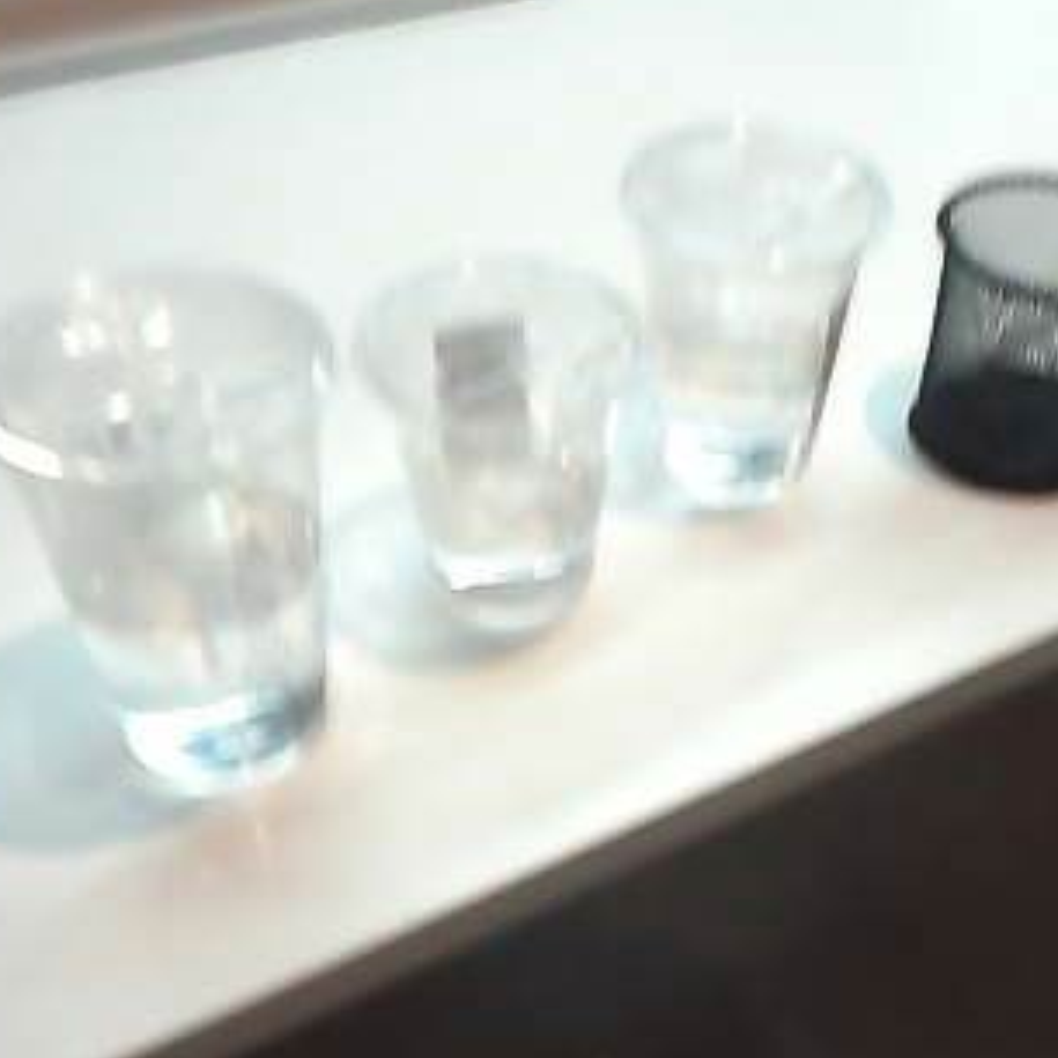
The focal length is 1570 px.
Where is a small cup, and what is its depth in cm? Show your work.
Pixel: (501, 355)
Endpoints: (468, 262), (585, 581)
Span in pixels = sqrt((585 - 468)**2 + (581 - 262)**2) = 340 px
Actual span ~ 11.5 cm
Depth = focal length * actual span / span in pixels = 1570 * 11.5 / 340 = 53.1 cm
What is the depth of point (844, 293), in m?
0.559
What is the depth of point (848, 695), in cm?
54.3
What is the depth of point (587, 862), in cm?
49.2
